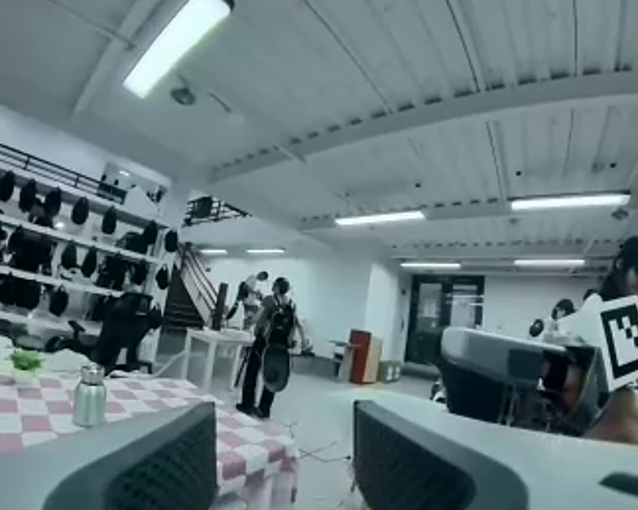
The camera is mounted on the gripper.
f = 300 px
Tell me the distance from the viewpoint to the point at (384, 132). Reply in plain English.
The estimated depth of the point at (384, 132) from the camera is 2.42 m.
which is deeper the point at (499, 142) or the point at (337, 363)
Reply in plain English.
Of the two, the point at (499, 142) and the point at (337, 363), the farther is the point at (337, 363).
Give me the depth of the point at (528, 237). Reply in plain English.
The point at (528, 237) is at a depth of 4.52 m.
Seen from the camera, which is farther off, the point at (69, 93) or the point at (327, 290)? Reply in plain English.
Of the point at (69, 93) and the point at (327, 290), the more remote from the camera is the point at (327, 290).
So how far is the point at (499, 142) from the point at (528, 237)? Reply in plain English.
The distance of the point at (499, 142) from the point at (528, 237) is about 2.81 m.
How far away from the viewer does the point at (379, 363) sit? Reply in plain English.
The point at (379, 363) is at a depth of 5.63 m.
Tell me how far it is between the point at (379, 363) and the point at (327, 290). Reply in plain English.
The vector from the point at (379, 363) to the point at (327, 290) has a length of 1.77 m.
